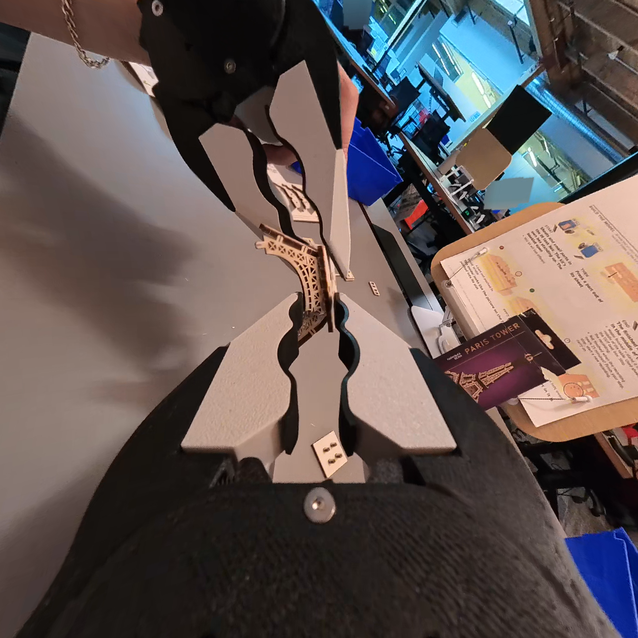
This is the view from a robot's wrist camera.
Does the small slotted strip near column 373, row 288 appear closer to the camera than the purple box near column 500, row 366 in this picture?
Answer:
Nope
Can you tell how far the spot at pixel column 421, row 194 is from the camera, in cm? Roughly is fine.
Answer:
I'd say 201 cm.
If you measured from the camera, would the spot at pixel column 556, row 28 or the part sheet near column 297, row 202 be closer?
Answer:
The part sheet near column 297, row 202 is closer to the camera.
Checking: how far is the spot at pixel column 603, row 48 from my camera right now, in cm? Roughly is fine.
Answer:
About 446 cm from the camera.
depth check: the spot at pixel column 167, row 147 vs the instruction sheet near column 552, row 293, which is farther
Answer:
The instruction sheet near column 552, row 293 is further.
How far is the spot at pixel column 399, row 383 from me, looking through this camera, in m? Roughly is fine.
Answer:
Roughly 0.08 m from the viewpoint.
